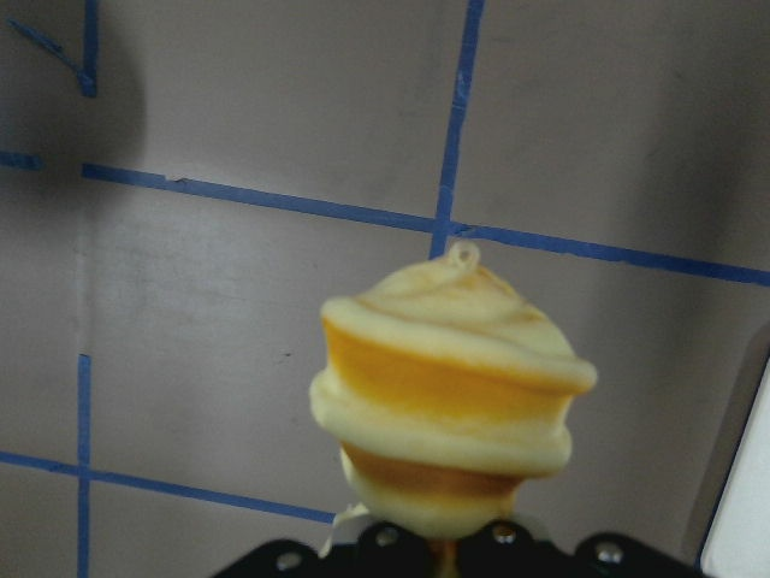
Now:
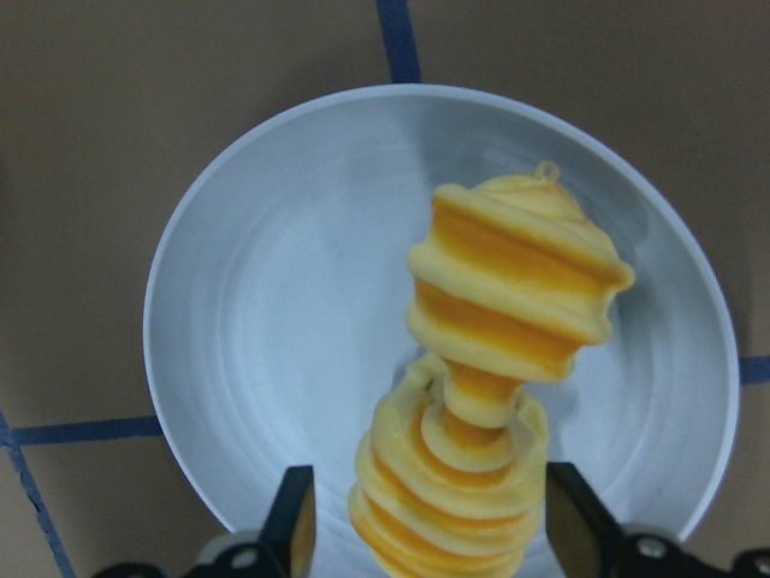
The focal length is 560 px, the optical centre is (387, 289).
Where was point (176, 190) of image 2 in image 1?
out of view
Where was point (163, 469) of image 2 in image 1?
out of view
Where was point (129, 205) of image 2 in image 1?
out of view
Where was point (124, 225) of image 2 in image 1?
out of view
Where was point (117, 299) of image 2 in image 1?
out of view
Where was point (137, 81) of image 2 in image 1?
out of view
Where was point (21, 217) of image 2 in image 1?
out of view
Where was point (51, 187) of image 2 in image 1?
out of view
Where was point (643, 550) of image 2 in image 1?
on the gripper
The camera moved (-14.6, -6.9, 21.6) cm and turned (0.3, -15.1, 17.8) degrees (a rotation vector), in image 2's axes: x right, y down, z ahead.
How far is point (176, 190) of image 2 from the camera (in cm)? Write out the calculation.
Match in image 1: out of view, so can't triangulate
Estimated depth ≈ 22.0 cm
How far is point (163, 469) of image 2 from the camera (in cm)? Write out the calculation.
Match in image 1: out of view, so can't triangulate
Estimated depth ≈ 26.6 cm
